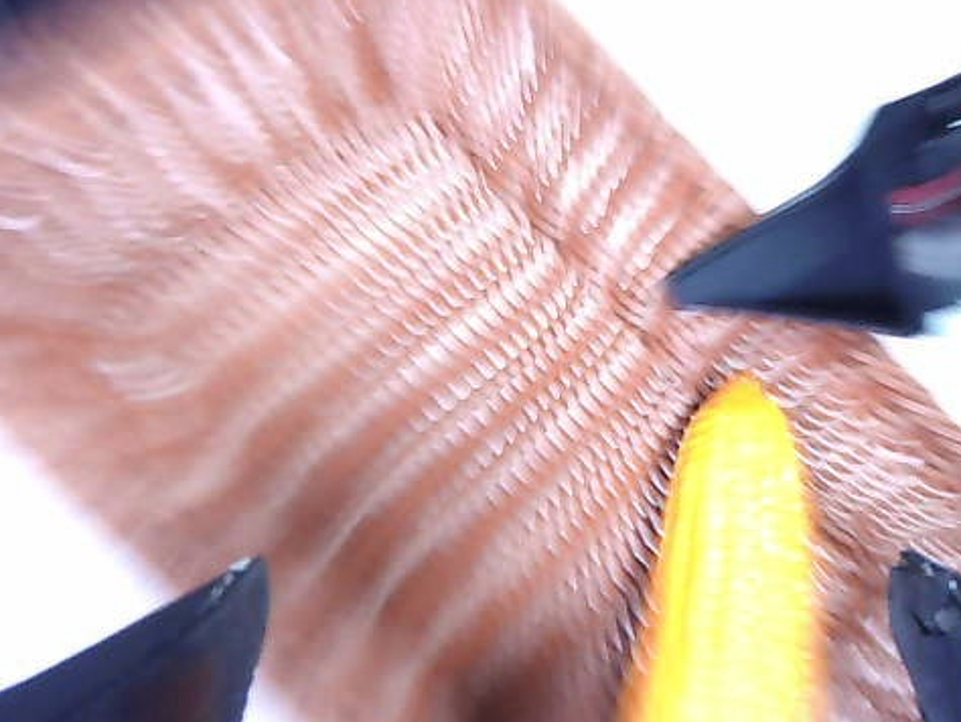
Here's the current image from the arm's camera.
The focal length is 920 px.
Q: Which gripper-frame move puts the fingers right at the corn?
A: Roughly 3.7 centimeters right, 8.9 centimeters down and 10.1 centimeters forward.
